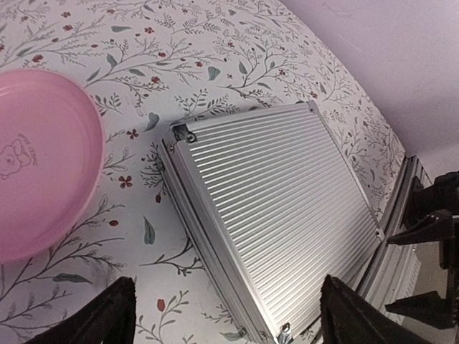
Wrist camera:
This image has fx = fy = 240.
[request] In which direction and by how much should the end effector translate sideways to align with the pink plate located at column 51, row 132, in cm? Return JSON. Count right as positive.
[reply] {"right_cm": -17.5}
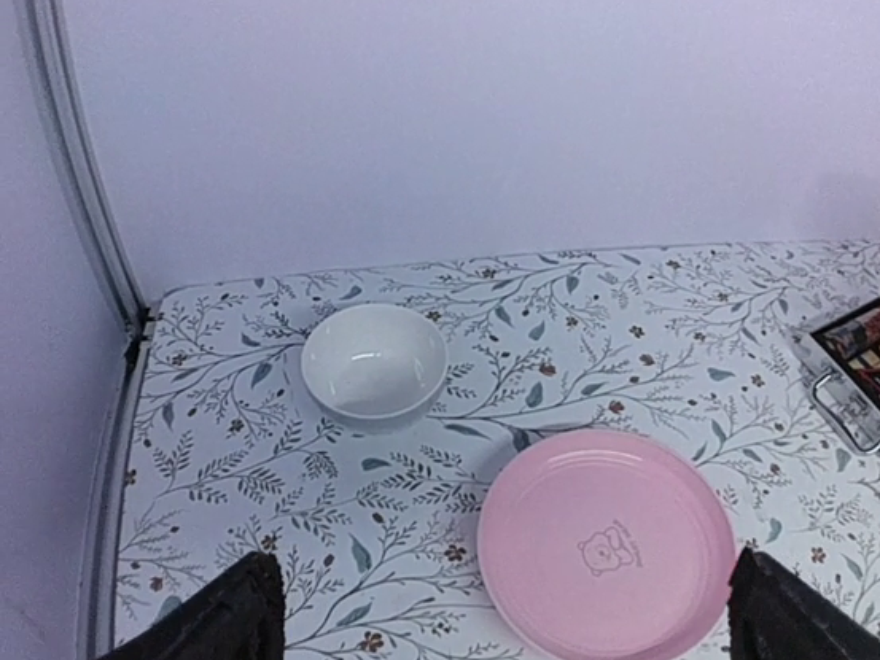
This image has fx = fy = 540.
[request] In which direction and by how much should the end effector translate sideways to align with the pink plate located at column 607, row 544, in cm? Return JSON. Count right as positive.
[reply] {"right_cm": 7.6}
